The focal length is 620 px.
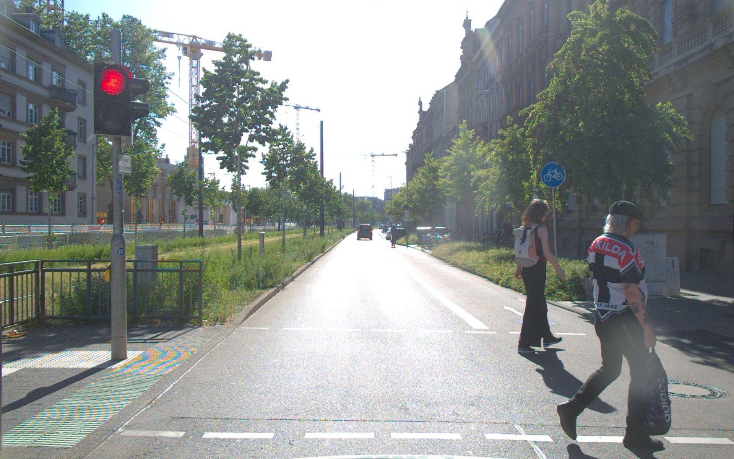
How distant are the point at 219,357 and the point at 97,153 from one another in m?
56.4

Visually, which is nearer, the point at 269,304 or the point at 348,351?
the point at 348,351

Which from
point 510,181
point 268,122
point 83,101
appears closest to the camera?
point 268,122

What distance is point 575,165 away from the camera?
1498 cm

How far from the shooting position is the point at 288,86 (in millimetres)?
16925

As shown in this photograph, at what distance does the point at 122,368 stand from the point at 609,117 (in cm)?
1291

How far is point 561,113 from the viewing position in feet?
58.4

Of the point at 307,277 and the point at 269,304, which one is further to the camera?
the point at 307,277

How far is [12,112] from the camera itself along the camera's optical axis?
4418 centimetres

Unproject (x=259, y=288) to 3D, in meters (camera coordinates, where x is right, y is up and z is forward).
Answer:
(-2.38, -1.25, 12.90)

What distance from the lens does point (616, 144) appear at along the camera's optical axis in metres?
14.7

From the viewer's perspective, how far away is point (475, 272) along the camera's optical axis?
2296 cm

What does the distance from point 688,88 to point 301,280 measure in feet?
44.9

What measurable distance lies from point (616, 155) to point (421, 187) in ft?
133

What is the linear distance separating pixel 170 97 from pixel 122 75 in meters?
61.1

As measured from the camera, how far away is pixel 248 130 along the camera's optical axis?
1672cm

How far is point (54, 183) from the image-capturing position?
26014 mm

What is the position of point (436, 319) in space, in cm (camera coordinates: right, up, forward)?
(110, -154, 1063)

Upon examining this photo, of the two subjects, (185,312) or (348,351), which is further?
(185,312)

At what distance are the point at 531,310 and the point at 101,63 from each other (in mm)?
5807

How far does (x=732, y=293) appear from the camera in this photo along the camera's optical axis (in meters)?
14.2

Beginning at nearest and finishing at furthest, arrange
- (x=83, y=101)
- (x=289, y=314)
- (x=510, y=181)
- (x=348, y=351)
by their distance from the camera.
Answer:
(x=348, y=351) → (x=289, y=314) → (x=510, y=181) → (x=83, y=101)

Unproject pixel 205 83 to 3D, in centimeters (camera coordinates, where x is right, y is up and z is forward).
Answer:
(-428, 347, 1574)
